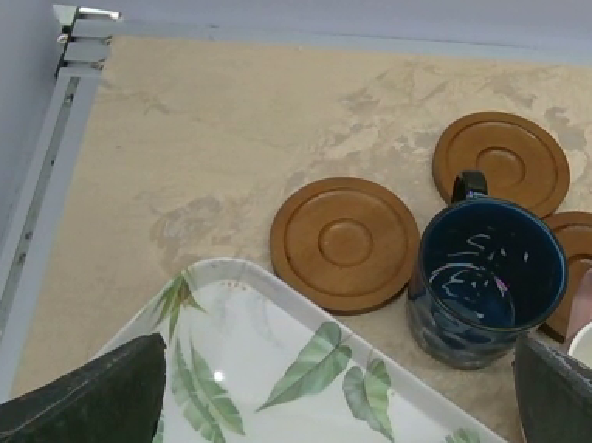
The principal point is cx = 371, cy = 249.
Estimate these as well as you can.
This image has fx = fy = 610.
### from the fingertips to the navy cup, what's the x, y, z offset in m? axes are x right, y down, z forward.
0.090, -0.007, 0.267

